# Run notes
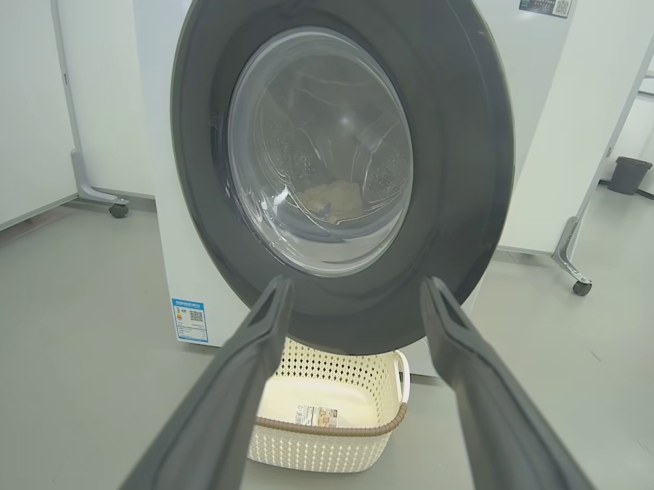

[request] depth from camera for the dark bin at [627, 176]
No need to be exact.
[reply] about 298cm
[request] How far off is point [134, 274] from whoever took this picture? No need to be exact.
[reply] about 102cm
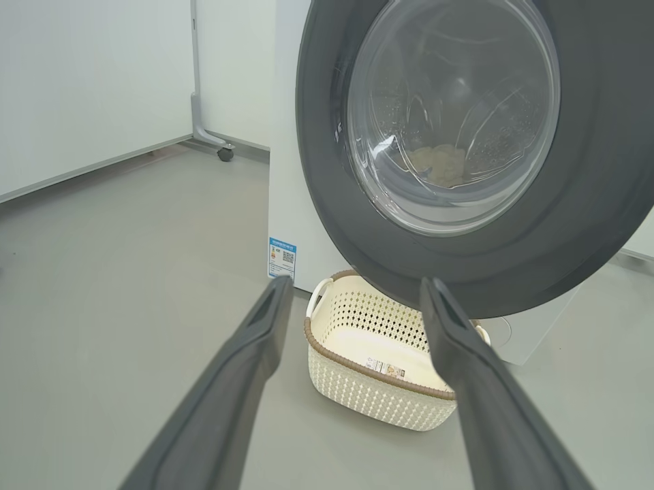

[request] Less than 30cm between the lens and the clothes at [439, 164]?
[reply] nope
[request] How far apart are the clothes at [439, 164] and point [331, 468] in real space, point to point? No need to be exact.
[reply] about 51cm
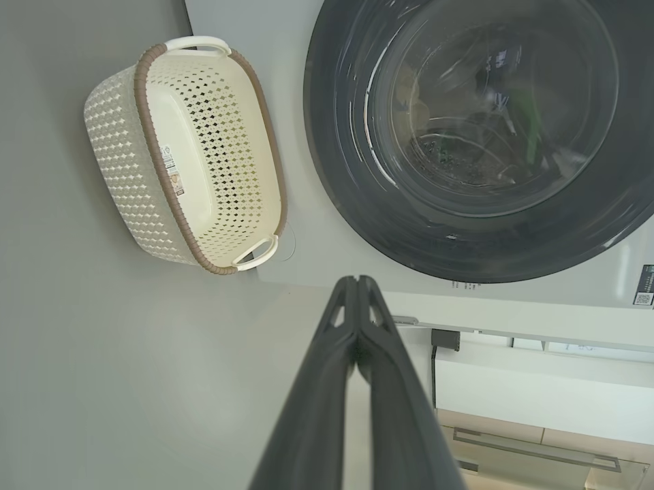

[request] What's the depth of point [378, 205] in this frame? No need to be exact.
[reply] about 51cm
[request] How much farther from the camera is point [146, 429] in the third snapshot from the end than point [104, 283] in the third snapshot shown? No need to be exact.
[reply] 11cm
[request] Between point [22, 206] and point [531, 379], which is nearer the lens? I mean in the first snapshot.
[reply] point [531, 379]
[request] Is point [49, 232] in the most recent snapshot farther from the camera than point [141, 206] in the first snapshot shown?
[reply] nope
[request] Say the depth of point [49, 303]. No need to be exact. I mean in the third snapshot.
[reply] about 42cm
